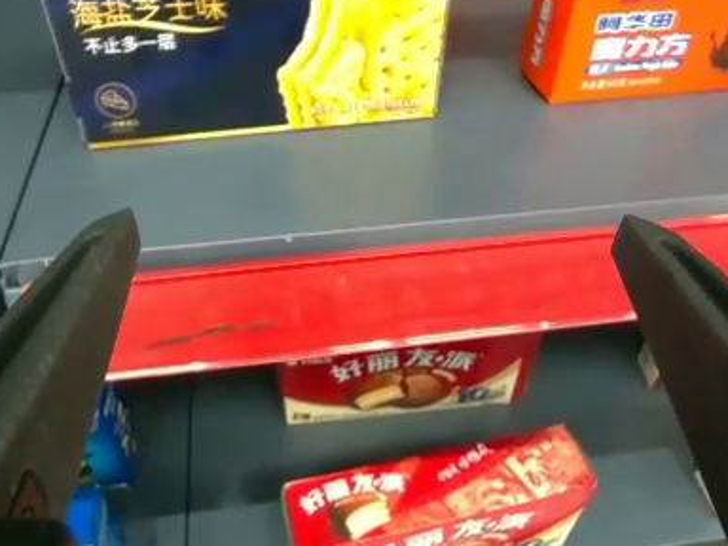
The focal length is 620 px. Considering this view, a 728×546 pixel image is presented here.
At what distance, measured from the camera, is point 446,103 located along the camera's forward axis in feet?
1.08

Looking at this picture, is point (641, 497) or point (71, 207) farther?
point (641, 497)

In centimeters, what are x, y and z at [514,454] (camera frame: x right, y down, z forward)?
(12.8, 15.4, 54.2)

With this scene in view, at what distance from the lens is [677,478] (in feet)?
2.15

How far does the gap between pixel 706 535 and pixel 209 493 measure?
0.49 m

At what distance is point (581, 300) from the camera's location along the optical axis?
27.1 centimetres

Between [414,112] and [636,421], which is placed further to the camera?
[636,421]

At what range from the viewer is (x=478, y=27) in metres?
0.39

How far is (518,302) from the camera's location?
0.878ft

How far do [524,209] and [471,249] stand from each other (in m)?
0.03

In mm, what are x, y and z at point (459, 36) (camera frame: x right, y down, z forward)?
(60, -148, 385)

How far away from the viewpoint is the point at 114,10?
0.831ft

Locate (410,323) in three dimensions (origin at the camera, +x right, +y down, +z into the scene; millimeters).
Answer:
(19, 21, 263)

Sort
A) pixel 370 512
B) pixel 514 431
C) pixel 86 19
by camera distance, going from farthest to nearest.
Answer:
pixel 514 431, pixel 370 512, pixel 86 19

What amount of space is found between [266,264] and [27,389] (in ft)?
0.55

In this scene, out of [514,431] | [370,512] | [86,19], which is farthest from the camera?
[514,431]

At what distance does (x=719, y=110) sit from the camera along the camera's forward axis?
0.33m

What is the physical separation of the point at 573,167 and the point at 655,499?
489 millimetres

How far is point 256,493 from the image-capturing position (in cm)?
63.0

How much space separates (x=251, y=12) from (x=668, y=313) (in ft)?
0.74

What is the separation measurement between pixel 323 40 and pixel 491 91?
0.11m

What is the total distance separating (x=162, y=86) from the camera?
281 mm

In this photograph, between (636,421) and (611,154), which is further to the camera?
(636,421)
